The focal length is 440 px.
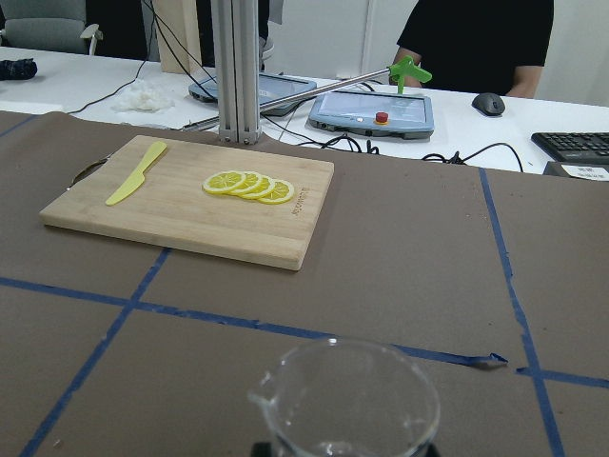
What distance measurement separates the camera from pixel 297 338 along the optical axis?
16.64 inches

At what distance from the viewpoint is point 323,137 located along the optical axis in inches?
39.92

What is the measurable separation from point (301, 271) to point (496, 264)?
0.233 m

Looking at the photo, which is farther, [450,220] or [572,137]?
[572,137]

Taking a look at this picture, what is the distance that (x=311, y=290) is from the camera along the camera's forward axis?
47.4cm

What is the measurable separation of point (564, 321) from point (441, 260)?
0.460 ft

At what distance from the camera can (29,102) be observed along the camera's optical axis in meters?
1.123

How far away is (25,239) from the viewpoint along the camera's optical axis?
524mm

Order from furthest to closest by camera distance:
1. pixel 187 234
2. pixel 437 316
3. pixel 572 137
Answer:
1. pixel 572 137
2. pixel 187 234
3. pixel 437 316

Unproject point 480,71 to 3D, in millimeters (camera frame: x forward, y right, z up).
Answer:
(1534, 608, 541)

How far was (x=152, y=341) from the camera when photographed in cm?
41.2

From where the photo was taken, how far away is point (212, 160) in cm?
66.0

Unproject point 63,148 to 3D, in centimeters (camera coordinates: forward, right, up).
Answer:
(71.5, -39.4, 12.8)

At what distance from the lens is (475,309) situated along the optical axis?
46.3 centimetres

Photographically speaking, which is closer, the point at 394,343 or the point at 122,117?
the point at 394,343

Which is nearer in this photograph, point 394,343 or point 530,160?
point 394,343

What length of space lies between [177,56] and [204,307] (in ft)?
3.533

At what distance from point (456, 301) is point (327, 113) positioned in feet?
2.287

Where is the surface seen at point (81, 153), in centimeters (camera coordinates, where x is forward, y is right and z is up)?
(70.3, -35.8, 11.7)

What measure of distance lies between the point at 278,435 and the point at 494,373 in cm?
26.7

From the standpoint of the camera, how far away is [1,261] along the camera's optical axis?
0.492 metres

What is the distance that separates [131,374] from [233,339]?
93mm

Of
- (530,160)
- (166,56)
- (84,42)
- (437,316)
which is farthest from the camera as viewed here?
(84,42)
